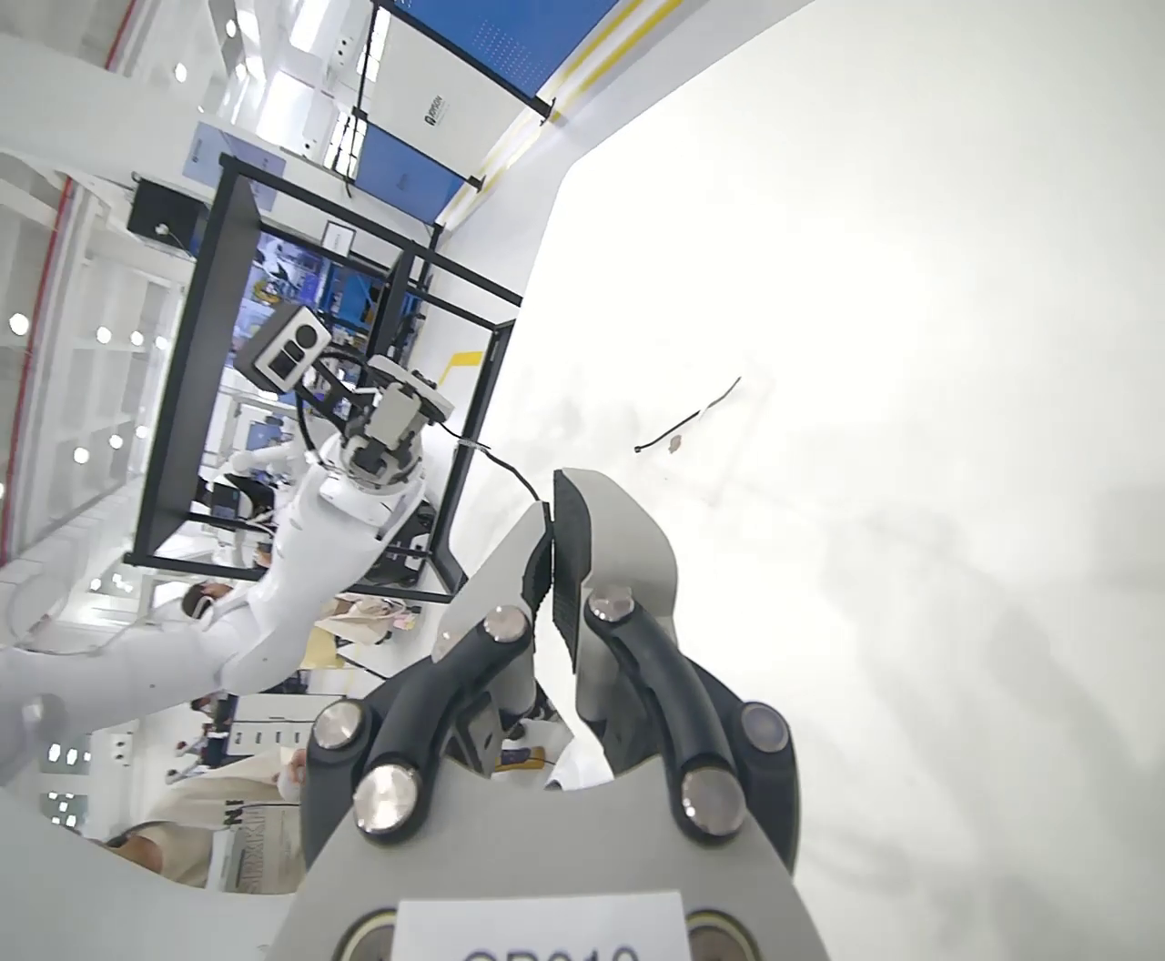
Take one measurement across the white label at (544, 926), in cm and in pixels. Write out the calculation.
Real size ~ 3.4 cm
Edge pixels: (396, 926), (685, 926)
Size in pixels = 685 - 396 = 289 px
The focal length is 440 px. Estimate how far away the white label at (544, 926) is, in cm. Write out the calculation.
Distance from the camera = focal length * real size / size in pixels = 440 * 3.4 / 289 = 5.2 cm
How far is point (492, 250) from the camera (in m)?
3.035
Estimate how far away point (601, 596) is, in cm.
8.3
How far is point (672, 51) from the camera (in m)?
1.632
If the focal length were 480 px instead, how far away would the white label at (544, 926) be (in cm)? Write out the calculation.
Distance from the camera = focal length * real size / size in pixels = 480 * 3.4 / 289 = 5.6 cm
